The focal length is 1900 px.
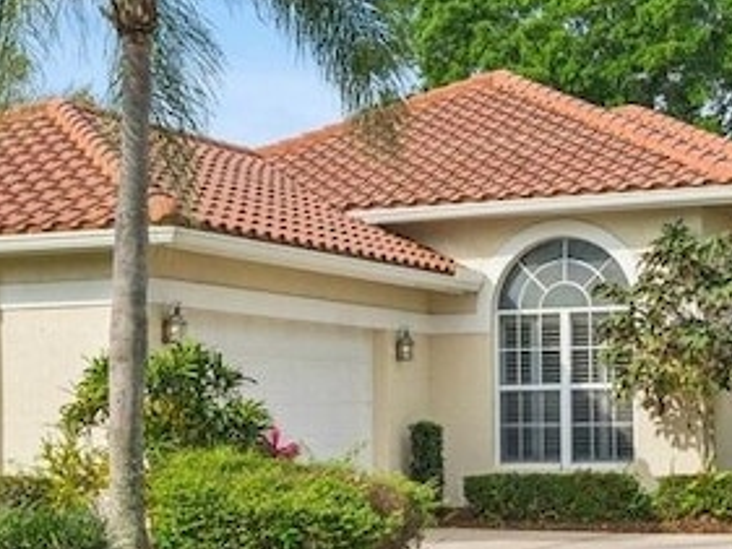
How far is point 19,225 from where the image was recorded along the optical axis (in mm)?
18017

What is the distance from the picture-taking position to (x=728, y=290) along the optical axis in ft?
69.0

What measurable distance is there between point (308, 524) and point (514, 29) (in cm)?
3284

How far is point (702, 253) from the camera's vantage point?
21.2 metres

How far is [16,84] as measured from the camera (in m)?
13.6

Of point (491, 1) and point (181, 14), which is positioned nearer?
point (181, 14)

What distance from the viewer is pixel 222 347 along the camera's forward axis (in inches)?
761

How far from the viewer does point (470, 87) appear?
2658 centimetres

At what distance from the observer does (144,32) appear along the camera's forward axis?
46.9 ft

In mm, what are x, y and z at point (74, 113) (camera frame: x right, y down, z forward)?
(-3343, -1850, 21643)

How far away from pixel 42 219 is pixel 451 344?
6.91 m

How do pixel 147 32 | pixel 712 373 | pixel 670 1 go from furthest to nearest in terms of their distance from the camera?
pixel 670 1 > pixel 712 373 > pixel 147 32

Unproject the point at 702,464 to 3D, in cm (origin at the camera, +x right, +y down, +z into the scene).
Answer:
(385, 217, 2182)

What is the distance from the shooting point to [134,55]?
14.3m

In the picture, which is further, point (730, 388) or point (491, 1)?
point (491, 1)

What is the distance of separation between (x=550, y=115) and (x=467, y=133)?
1.12m

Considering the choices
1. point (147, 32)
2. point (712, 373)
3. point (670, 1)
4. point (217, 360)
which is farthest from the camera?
point (670, 1)

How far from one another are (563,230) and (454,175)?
5.47ft

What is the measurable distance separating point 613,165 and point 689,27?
22.9m

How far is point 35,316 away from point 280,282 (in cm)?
290

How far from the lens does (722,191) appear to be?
2114 cm

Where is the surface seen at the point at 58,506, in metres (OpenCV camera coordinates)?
(-2.62, 1.98, 16.23)

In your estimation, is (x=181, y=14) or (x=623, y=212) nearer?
(x=181, y=14)
